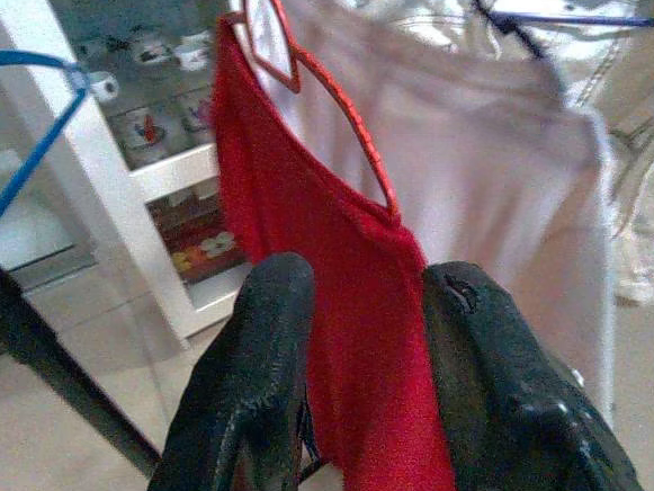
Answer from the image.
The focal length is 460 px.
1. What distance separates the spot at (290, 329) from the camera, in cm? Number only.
7.1
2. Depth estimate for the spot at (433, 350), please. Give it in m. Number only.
0.085
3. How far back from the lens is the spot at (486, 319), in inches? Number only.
2.8
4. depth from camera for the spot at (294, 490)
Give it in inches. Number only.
3.1
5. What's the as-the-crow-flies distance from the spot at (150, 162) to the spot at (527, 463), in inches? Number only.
32.6
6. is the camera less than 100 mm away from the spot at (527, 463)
yes
